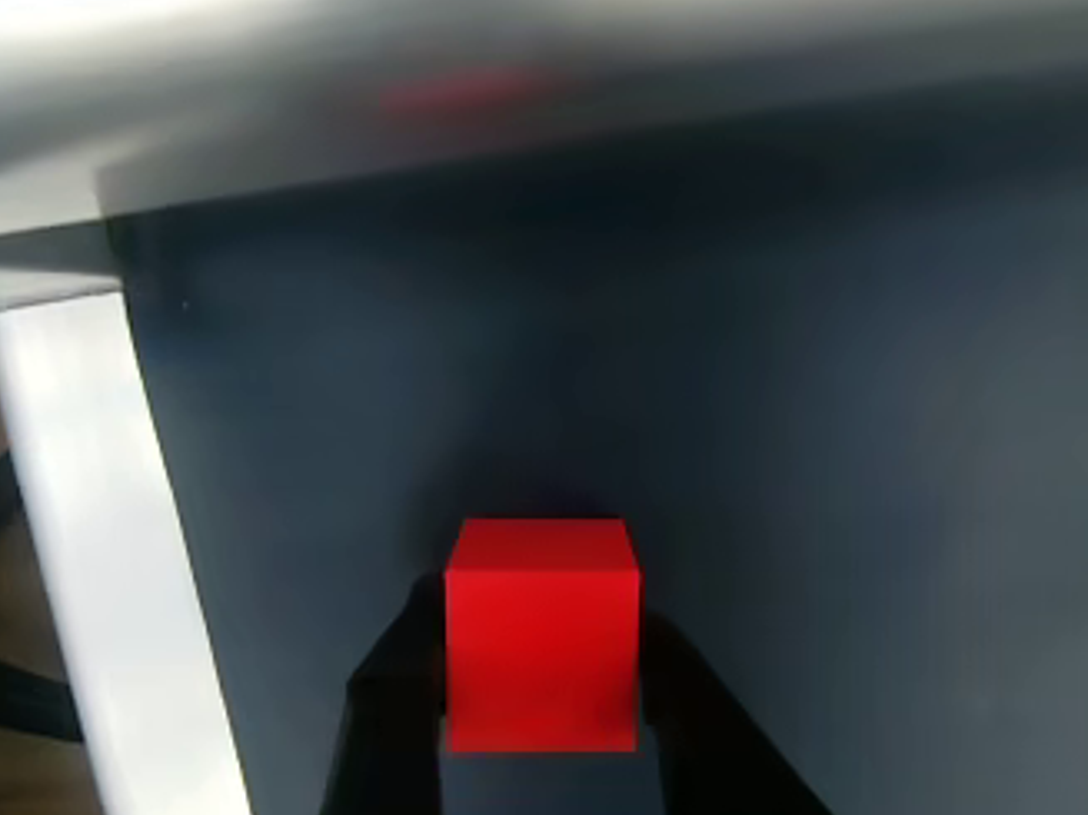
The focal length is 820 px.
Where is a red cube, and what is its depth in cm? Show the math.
Location: (544, 630)
Opposite edges: (447, 637), (637, 637)
Span in the image = 637 - 447 = 190 px
True span ≈ 3.1 cm
Depth = focal length × true span / span in the image = 820 × 3.1 / 190 = 13.4 cm
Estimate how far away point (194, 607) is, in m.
0.17
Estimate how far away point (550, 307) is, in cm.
16.7
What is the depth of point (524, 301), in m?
0.17
